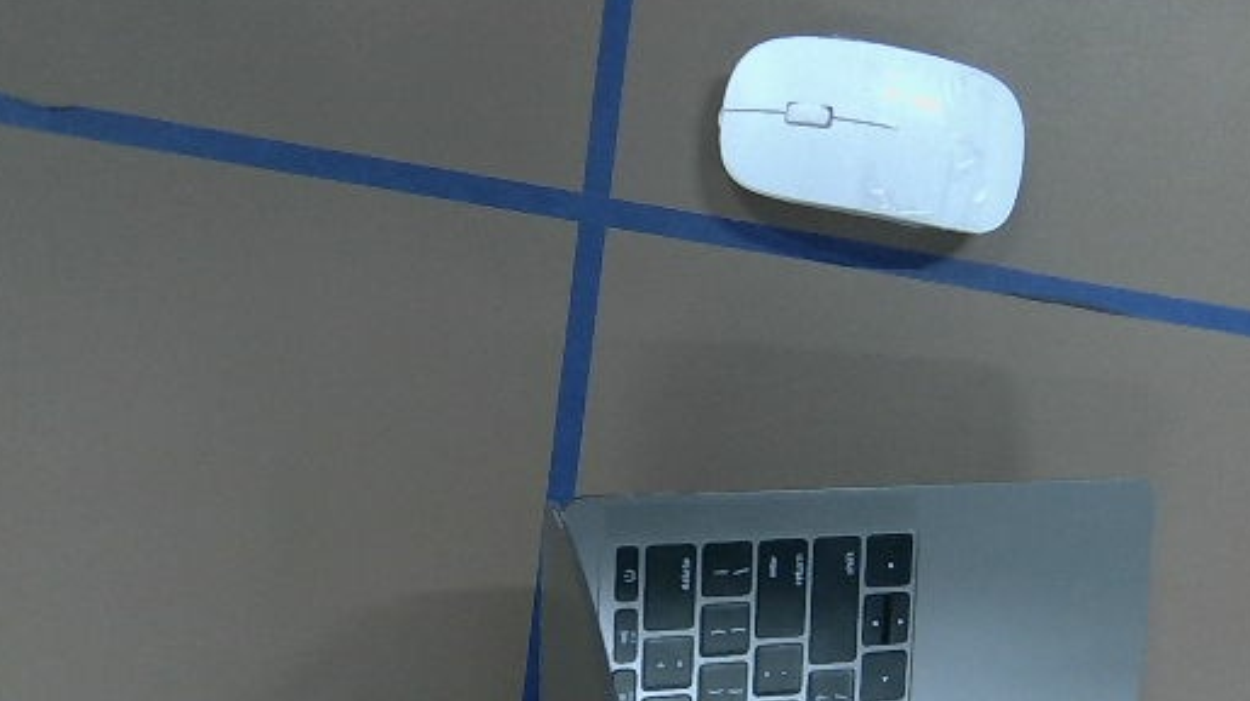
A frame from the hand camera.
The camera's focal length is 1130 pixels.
the white mouse real-world length - 0.109 metres
the white mouse real width - 0.057 metres
measured depth of the white mouse - 0.383 metres
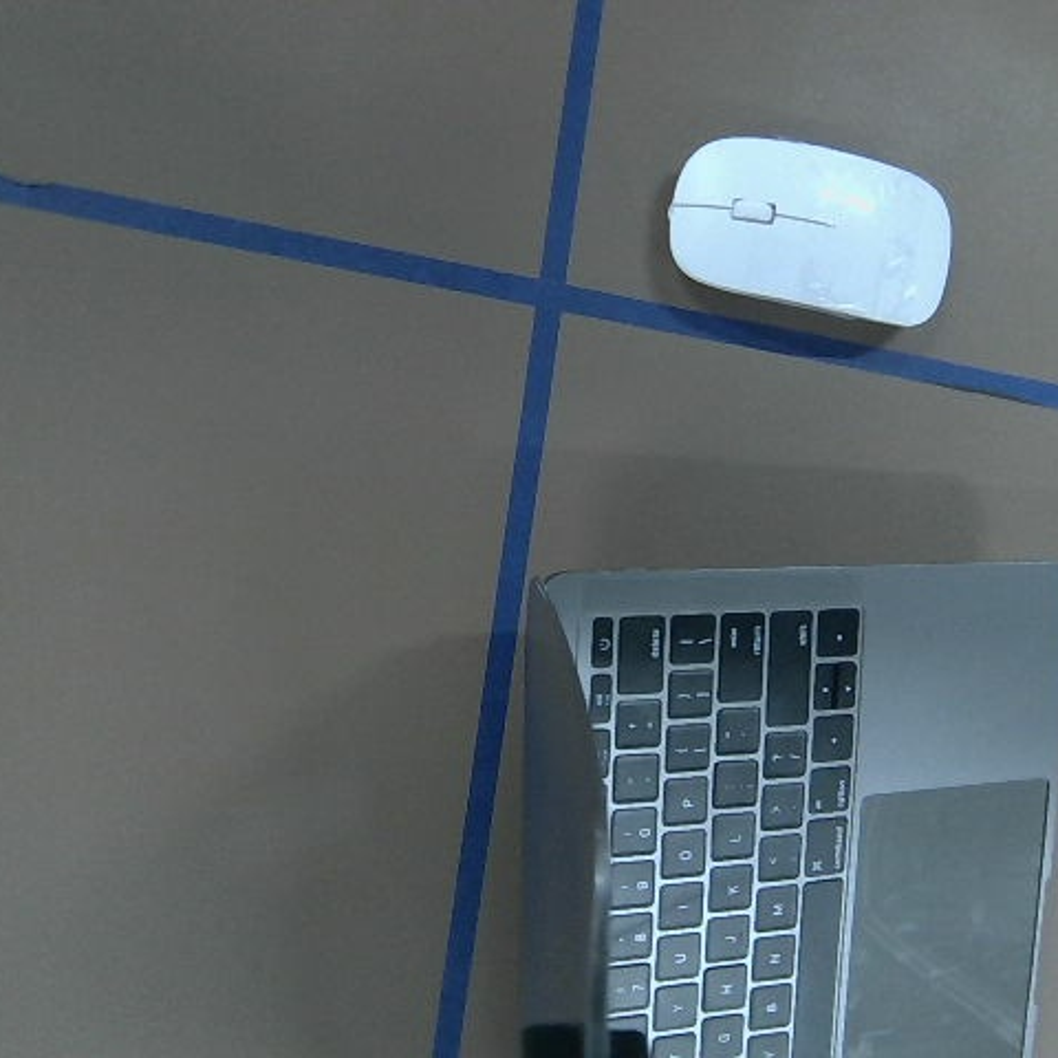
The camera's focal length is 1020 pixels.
measured depth of the laptop - 0.338 metres
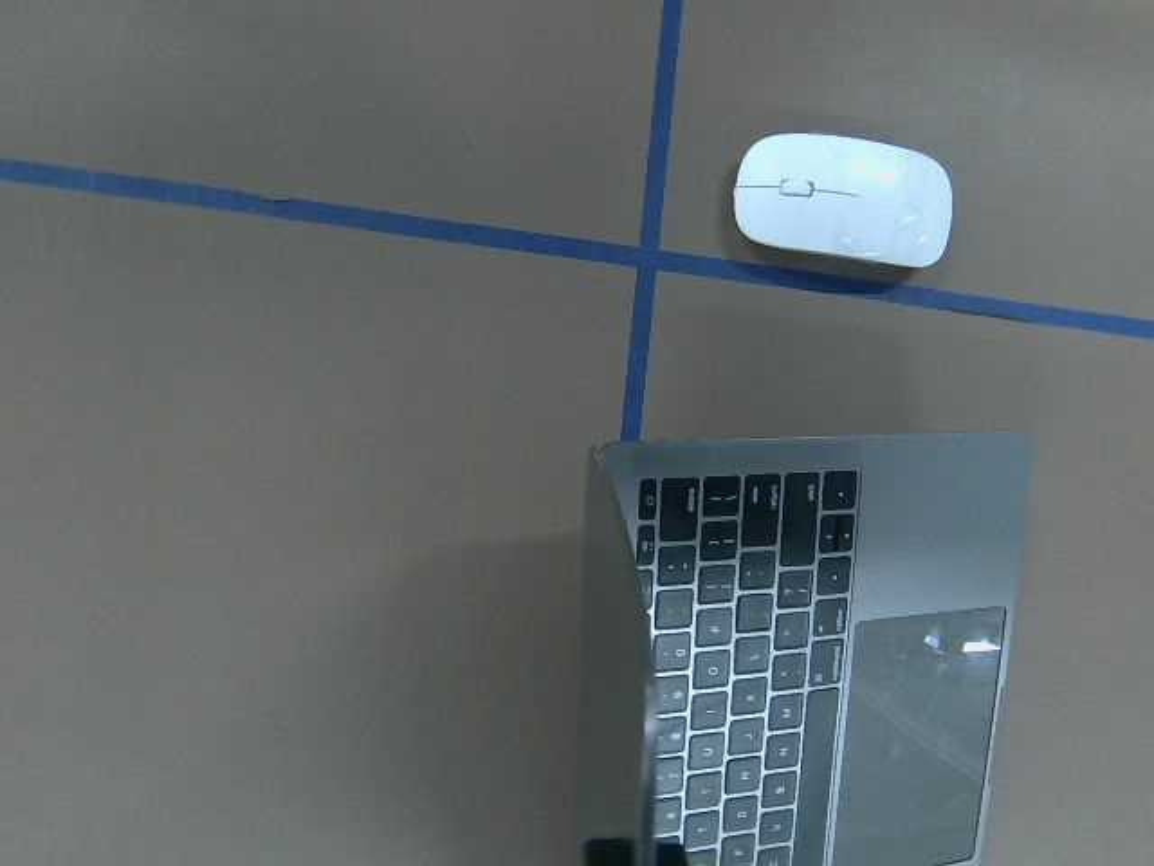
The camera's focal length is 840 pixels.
measured depth of the laptop - 0.364 metres
